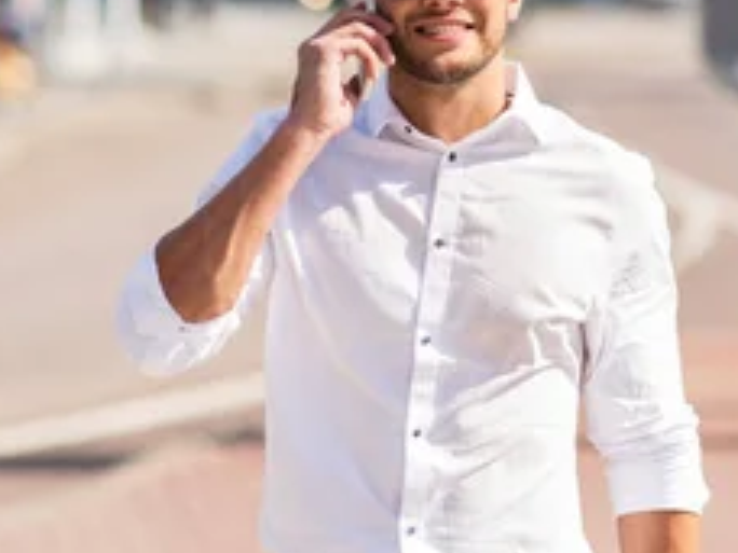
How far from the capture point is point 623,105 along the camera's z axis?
49.3 metres

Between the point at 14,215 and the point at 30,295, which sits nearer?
the point at 30,295

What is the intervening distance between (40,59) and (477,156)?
51.0 m

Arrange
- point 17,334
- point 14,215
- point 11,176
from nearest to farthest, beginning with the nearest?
point 17,334 < point 14,215 < point 11,176

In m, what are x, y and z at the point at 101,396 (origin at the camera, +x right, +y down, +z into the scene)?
(-1.20, 0.54, 16.66)

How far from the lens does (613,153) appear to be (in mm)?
4055

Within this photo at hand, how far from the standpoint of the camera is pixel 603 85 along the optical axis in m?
55.5

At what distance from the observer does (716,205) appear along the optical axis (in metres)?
30.3

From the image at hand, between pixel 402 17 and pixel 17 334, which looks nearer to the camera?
pixel 402 17

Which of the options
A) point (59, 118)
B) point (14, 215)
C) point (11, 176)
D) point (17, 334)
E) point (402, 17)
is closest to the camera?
point (402, 17)

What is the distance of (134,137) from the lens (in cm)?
4052

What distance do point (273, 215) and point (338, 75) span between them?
6.7 inches

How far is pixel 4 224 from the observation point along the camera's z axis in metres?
27.5

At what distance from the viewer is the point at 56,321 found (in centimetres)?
2035

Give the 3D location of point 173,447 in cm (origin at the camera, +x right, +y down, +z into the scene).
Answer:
(-74, 65, 1398)

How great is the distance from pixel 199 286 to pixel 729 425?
11.0 metres

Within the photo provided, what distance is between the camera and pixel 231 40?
258 ft

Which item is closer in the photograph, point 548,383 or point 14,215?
point 548,383

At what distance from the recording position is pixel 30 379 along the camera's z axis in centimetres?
1733

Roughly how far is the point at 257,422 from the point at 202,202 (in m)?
11.6

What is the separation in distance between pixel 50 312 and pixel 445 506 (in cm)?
1702

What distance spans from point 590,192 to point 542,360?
0.19 meters

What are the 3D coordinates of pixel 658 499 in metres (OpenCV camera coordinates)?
(0.32, 0.24, 4.05)
